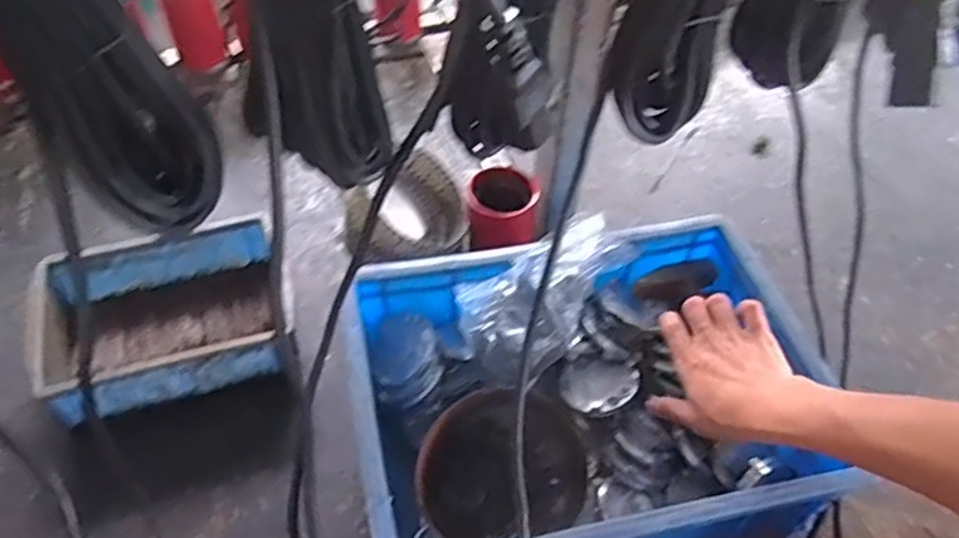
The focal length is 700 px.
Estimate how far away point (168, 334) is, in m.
0.714
